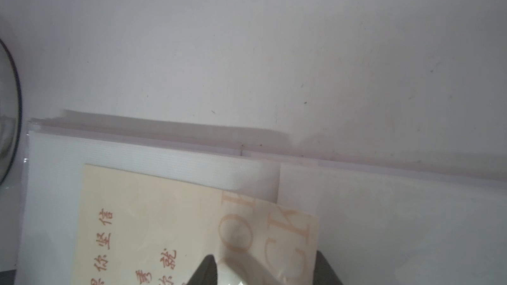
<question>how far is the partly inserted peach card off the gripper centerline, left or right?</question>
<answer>5.4 centimeters to the left.</answer>
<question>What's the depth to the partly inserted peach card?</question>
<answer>12.2 centimeters.</answer>
